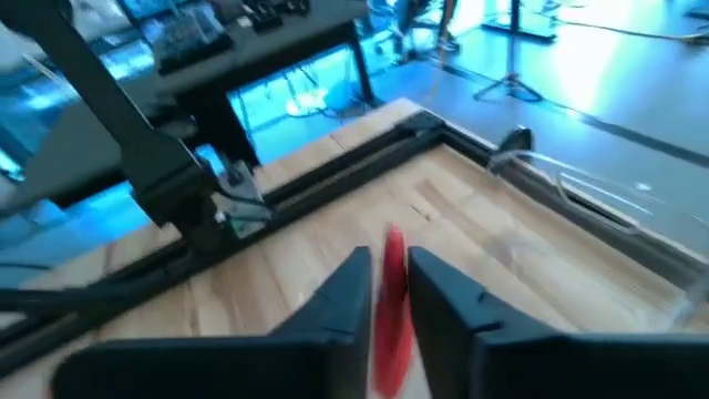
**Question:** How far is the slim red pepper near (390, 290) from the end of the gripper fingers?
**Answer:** 0.9 cm

